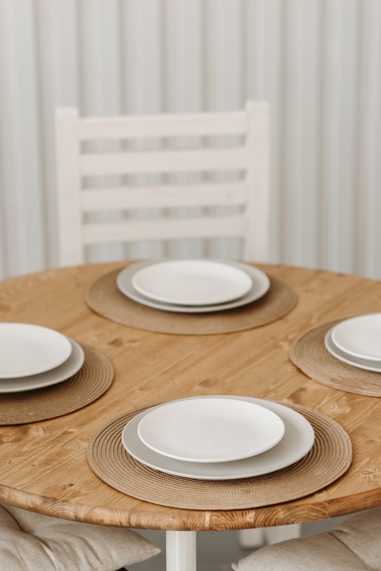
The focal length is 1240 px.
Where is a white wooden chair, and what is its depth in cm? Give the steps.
Position in the image: (165, 193)
Edges: (69, 107), (296, 533)
Apparent size = √((296 - 69)² + (533 - 107)²) = 483 px
True size ≈ 105.8 cm
Depth = focal length · true size / apparent size = 1240 · 105.8 / 483 = 271.6 cm
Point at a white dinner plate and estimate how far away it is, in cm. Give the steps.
Position in the image: (236, 468)
Edges: (132, 455), (313, 440)
Apparent size = √((313 - 132)² + (455 - 440)²) = 182 px
True size ≈ 24.1 cm
Depth = focal length · true size / apparent size = 1240 · 24.1 / 182 = 164.2 cm
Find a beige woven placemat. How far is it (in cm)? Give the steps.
Position in the image: (222, 492)
Edges: (96, 473), (348, 466)
Apparent size = √((348 - 96)² + (473 - 466)²) = 252 px
True size ≈ 32.7 cm
Depth = focal length · true size / apparent size = 1240 · 32.7 / 252 = 160.9 cm
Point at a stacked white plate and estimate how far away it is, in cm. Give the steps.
Position in the image: (217, 437)
Edges: (122, 438), (313, 437)
Apparent size = √((313 - 122)² + (438 - 437)²) = 191 px
True size ≈ 26.0 cm
Depth = focal length · true size / apparent size = 1240 · 26.0 / 191 = 168.8 cm
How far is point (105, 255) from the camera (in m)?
3.542
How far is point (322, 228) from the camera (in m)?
3.649
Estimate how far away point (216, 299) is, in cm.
216.5
